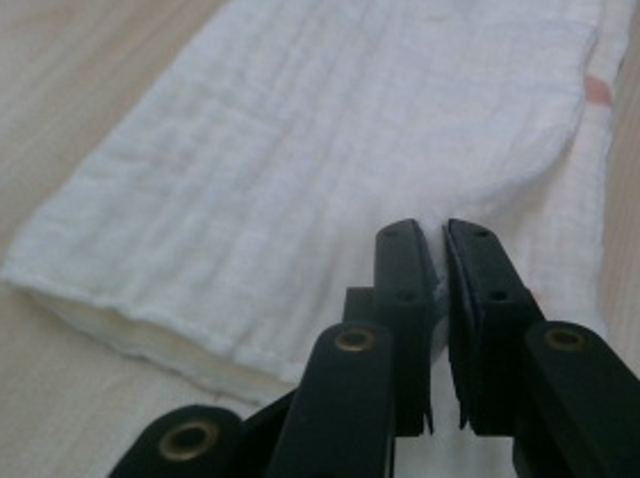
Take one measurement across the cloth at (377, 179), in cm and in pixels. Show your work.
True span: about 16.1 cm
Opposite edges: (69, 179), (602, 179)
Span in pixels = 602 - 69 = 533 px
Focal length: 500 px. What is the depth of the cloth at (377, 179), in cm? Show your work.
Distance from the camera = focal length * true span / span in pixels = 500 * 16.1 / 533 = 15.1 cm
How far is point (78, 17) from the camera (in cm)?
16.5
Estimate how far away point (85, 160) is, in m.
0.131
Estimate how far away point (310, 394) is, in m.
0.059
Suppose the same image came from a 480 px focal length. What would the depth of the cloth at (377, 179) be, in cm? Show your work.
Distance from the camera = focal length * true span / span in pixels = 480 * 16.1 / 533 = 14.5 cm
